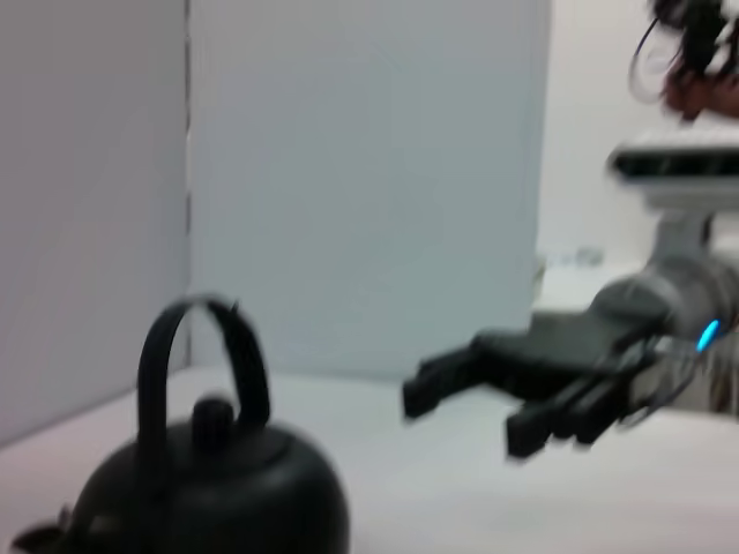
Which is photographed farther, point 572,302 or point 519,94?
point 572,302

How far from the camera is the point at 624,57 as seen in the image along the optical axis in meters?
2.418

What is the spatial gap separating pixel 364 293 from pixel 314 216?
0.104m

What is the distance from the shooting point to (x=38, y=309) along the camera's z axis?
61.0 centimetres

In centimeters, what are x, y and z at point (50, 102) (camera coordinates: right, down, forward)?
(-26.9, -15.4, 61.3)

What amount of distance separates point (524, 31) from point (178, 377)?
20.58 inches

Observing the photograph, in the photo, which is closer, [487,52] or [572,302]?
[487,52]

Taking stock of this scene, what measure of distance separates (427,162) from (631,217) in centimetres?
192.9

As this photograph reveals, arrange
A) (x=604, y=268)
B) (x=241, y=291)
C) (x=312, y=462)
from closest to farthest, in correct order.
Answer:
(x=312, y=462), (x=241, y=291), (x=604, y=268)

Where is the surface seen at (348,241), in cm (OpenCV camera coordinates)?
(-1.5, -4.3, 78.4)

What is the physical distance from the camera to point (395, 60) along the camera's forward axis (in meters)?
0.748

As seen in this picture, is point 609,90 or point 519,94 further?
point 609,90

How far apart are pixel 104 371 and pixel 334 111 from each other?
36.2 centimetres

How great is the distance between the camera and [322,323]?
80.3cm

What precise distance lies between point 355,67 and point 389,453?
1.368 ft

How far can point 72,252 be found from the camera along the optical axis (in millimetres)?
646

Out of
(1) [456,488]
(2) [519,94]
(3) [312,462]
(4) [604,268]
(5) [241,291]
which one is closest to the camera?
(3) [312,462]

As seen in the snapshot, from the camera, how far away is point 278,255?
31.82 inches

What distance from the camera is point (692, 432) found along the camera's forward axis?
628 mm

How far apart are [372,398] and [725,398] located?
1707 mm

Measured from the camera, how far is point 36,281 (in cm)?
60.6

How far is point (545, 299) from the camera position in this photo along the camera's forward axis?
1774 millimetres

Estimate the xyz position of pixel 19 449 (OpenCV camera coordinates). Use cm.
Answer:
(-27.8, 13.8, 57.6)
